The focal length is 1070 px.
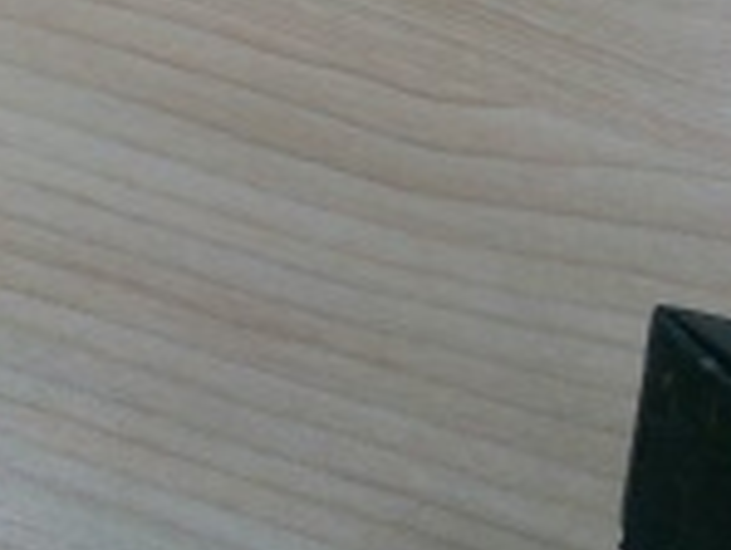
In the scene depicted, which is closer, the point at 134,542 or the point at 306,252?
the point at 134,542

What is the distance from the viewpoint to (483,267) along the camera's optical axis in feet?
0.490

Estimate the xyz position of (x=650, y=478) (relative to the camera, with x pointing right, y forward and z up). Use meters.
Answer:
(0.025, 0.099, -0.018)

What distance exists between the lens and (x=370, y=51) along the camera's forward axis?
0.169m

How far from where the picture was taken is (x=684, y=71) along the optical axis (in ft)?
0.586

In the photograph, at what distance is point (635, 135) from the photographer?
0.169m

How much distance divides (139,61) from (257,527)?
0.075 m

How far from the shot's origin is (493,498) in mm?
131

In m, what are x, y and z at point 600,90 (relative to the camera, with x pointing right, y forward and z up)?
(0.035, 0.173, 0.028)

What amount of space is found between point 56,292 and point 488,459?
5.8 cm

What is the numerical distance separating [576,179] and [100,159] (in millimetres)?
69

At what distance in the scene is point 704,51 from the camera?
0.182 meters

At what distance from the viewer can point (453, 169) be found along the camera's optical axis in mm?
158

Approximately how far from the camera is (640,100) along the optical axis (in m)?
0.173

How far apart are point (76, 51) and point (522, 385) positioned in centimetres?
8.1

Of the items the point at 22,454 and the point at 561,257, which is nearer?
the point at 22,454

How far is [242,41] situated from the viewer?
0.542 feet

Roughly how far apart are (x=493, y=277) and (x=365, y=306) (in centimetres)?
1.8

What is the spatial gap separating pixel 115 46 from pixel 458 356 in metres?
0.070

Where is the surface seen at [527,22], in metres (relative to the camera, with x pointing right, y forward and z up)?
(0.025, 0.179, 0.040)
